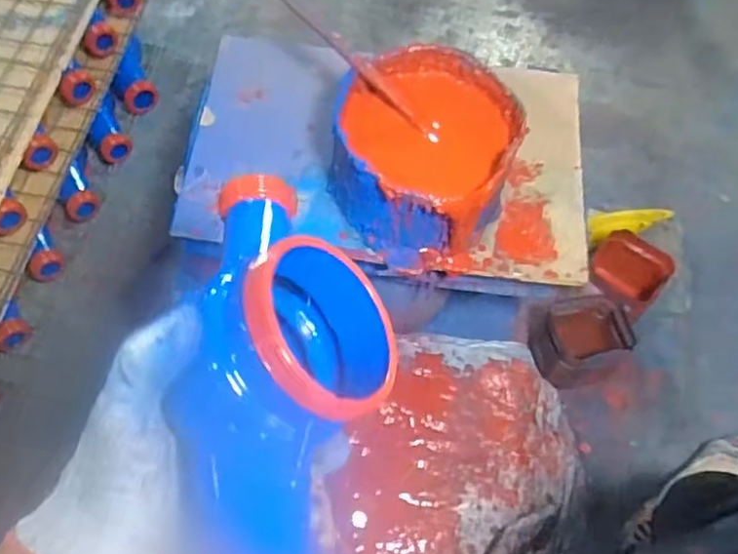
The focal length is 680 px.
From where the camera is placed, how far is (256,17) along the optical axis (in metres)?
1.08

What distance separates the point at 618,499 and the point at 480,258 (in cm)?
34.4

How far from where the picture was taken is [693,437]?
31.29 inches

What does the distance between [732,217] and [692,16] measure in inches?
16.78

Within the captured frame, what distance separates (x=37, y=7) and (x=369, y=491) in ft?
2.18

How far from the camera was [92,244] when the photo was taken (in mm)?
888

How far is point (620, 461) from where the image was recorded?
2.553 feet

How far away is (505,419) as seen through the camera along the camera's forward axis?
0.78m

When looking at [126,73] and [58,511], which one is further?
[126,73]

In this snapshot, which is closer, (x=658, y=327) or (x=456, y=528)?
(x=456, y=528)

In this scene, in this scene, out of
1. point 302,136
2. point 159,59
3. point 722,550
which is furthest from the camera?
point 159,59

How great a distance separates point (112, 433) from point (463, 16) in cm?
99.7

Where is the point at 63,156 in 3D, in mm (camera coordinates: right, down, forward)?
(-365, -144, 809)

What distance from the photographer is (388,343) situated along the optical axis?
12.80 inches

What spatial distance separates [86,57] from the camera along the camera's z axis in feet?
2.85

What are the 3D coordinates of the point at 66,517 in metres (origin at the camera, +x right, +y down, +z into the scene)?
(-0.128, 0.102, 0.286)

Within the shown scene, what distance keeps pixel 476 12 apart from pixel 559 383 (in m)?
0.65

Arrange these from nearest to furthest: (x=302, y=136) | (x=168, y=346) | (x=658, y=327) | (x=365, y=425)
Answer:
1. (x=168, y=346)
2. (x=302, y=136)
3. (x=365, y=425)
4. (x=658, y=327)

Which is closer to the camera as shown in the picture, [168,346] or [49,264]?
[168,346]

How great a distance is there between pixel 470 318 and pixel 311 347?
53.7 cm

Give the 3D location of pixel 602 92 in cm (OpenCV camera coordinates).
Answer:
(35.9, -28.3, 105.8)

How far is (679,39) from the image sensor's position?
1.11 m

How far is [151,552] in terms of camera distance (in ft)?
0.99
